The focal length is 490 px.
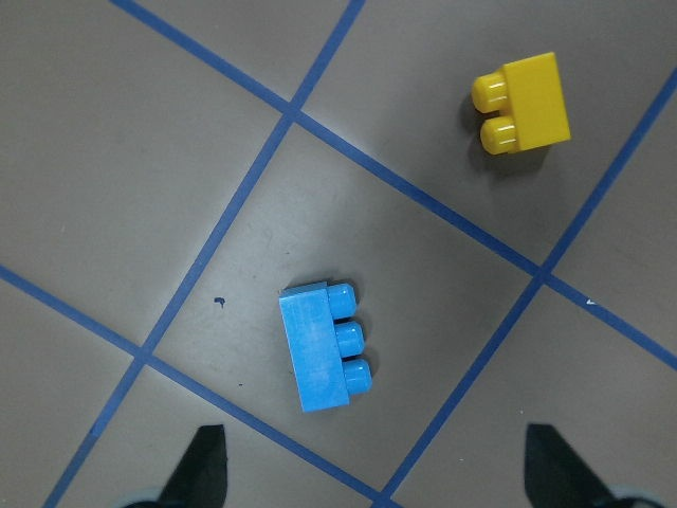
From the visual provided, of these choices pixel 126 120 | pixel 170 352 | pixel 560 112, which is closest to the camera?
pixel 560 112

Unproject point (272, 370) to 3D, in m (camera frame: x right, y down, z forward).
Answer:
(-0.058, 0.097, 0.415)

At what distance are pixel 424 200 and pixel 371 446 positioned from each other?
215 mm

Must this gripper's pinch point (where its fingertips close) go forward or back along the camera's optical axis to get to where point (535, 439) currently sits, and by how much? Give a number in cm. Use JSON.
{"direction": "back", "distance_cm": 2.3}

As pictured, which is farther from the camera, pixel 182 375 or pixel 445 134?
pixel 182 375

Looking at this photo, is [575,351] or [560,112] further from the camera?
[575,351]

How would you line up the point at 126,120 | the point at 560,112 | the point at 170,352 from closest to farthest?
1. the point at 560,112
2. the point at 126,120
3. the point at 170,352

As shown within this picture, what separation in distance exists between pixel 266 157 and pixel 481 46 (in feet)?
0.62

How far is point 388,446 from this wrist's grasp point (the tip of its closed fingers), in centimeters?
28.6

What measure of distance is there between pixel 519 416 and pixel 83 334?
37.6 cm

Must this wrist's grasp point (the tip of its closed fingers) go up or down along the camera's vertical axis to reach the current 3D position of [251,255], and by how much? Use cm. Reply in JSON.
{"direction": "up", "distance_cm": 5.8}

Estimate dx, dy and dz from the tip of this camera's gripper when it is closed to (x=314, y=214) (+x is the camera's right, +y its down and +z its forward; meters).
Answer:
(-0.034, -0.091, 0.237)

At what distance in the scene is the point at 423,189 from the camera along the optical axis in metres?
0.39

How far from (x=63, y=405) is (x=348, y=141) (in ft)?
1.07

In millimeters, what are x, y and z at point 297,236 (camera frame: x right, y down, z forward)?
(-36, -16, 400)

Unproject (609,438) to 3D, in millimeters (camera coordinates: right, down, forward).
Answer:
(232, 158, 424)

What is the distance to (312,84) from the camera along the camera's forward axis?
1.256 ft

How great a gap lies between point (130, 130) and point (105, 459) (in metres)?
0.28

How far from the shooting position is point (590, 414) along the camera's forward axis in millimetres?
421

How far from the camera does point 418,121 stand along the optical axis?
0.39m

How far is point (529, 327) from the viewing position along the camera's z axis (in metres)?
0.41

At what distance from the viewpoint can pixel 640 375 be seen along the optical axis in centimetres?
41.6

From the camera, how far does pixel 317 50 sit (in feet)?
1.25

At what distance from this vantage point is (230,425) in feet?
1.38

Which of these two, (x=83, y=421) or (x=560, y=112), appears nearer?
(x=560, y=112)

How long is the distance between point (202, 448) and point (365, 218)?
28.6 cm

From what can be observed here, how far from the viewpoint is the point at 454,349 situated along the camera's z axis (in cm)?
41.3
